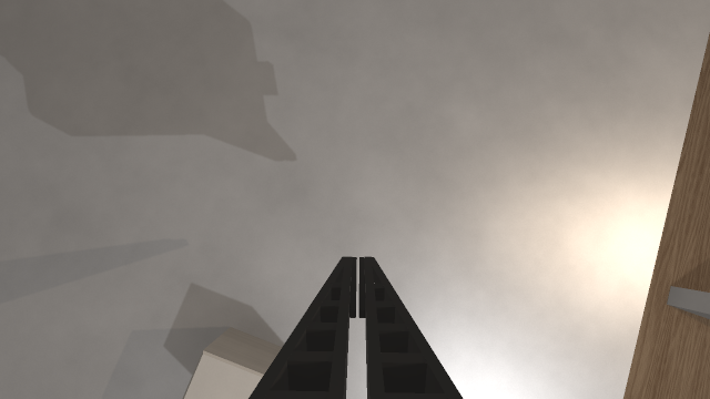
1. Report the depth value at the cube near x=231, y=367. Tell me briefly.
In this image, the depth of the cube near x=231, y=367 is roughly 17.5 cm.
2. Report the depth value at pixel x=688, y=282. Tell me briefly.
In this image, the depth of pixel x=688, y=282 is roughly 113.7 cm.
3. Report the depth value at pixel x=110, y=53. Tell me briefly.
In this image, the depth of pixel x=110, y=53 is roughly 23.7 cm.
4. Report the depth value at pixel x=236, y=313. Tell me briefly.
In this image, the depth of pixel x=236, y=313 is roughly 22.1 cm.
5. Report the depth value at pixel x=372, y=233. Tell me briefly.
In this image, the depth of pixel x=372, y=233 is roughly 23.0 cm.
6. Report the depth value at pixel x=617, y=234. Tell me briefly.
In this image, the depth of pixel x=617, y=234 is roughly 23.7 cm.
